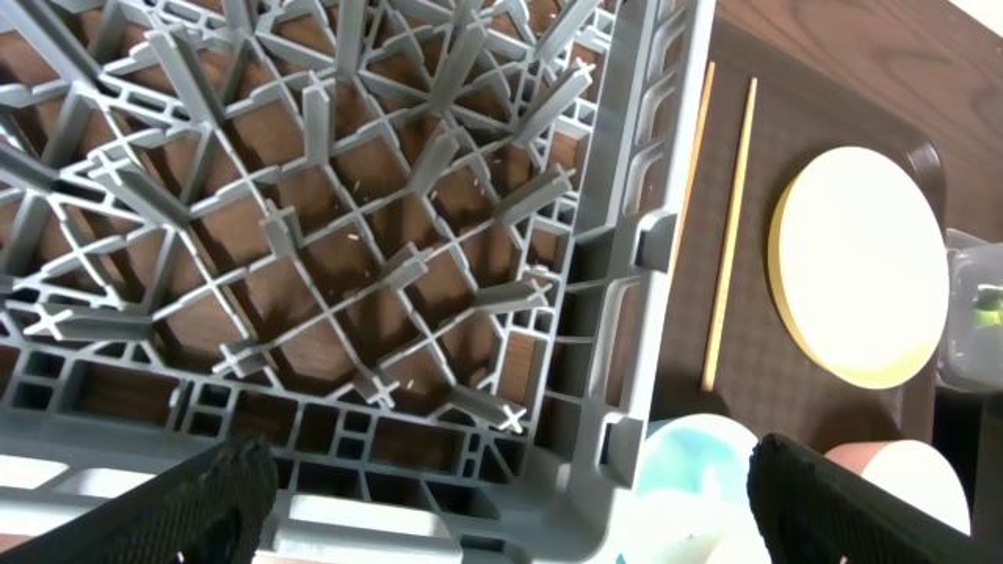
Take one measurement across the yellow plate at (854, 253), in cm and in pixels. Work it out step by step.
Actual size ≈ 18.5 cm
Edges: (858, 148), (858, 384)
Apparent size = 384 - 148 = 236 px
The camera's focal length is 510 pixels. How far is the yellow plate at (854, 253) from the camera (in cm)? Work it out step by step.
Depth = focal length * actual size / apparent size = 510 * 18.5 / 236 = 40.0 cm
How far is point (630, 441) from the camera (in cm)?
22.0
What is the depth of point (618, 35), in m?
0.323
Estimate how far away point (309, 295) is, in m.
0.265
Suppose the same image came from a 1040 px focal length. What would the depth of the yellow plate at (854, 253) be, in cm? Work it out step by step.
Depth = focal length * actual size / apparent size = 1040 * 18.5 / 236 = 81.5 cm
